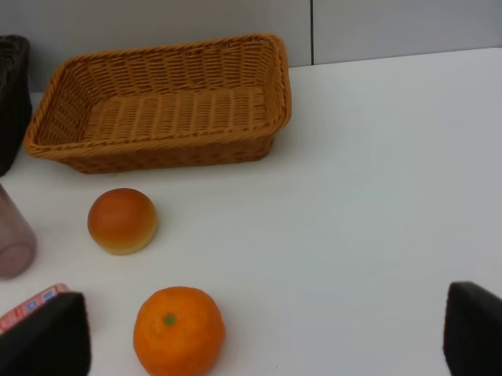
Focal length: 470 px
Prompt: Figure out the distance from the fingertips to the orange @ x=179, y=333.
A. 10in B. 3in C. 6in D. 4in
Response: A

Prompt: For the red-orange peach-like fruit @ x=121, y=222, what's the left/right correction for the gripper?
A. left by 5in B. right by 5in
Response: A

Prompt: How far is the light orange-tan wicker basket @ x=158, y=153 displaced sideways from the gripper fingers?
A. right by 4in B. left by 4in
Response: B

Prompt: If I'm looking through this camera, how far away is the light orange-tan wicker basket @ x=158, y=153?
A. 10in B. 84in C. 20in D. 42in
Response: C

